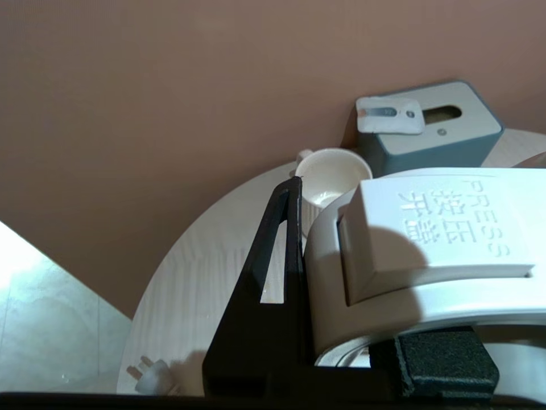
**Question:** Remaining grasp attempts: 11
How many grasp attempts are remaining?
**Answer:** 11 grasp attempts

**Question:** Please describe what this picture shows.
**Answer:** A black gripper is positioned at a white appliance part with a raised button marked "PRESS", on a pale table that also holds a white cup, a grey-blue box with a slot and a plug, beside a brown wall.

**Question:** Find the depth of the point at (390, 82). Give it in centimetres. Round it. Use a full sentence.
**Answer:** The point at (390, 82) has a depth from the camera of 51 centimetres.

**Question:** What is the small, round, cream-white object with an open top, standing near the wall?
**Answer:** A cup

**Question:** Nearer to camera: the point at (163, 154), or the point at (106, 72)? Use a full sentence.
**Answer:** Comparing the point at (163, 154) and the point at (106, 72), the smaller distance from the camera belongs to the point at (106, 72).

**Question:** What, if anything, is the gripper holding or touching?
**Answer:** The black gripper is positioned around a curved white appliance part, although it is not clear whether it has a firm hold.

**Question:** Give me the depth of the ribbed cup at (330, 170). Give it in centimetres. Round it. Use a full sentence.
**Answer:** The ribbed cup at (330, 170) appears at a camera distance of 48 centimetres.

